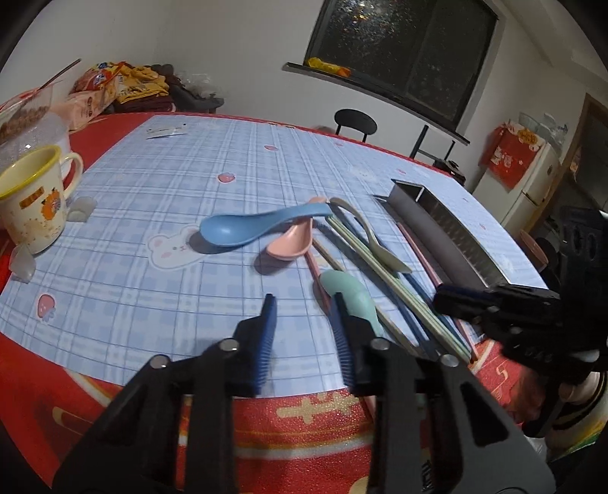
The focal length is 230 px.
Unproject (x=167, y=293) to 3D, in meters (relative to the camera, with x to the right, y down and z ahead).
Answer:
(-0.106, 0.039, 0.157)

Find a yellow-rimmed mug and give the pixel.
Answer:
(32,201)

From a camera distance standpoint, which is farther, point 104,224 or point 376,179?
point 376,179

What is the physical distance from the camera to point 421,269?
27.1 centimetres

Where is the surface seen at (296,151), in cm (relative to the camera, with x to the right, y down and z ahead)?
(-1.5, -18.3, 44.2)

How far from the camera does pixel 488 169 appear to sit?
1.511 m

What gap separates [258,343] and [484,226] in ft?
2.177

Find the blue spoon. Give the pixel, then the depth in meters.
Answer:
(251, 226), 0.221 meters

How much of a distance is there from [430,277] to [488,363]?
0.138 meters

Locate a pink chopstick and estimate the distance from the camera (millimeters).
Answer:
(418, 251), 290 millimeters

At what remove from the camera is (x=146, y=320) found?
13.5 centimetres

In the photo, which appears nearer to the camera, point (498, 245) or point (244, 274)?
point (244, 274)

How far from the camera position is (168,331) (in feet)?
0.447

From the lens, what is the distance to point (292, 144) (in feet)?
1.549

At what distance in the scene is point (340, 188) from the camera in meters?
0.370

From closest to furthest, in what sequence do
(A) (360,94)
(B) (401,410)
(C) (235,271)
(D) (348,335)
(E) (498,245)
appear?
(B) (401,410) < (D) (348,335) < (C) (235,271) < (E) (498,245) < (A) (360,94)

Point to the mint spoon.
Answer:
[350, 295]

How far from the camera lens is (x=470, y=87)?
48.88 inches

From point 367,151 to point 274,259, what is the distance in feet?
1.724

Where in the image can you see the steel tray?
(448, 232)

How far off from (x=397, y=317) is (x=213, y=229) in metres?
0.188

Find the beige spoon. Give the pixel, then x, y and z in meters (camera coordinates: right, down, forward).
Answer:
(371, 238), at (0.075, -0.007, 0.256)

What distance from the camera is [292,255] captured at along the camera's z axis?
195 mm
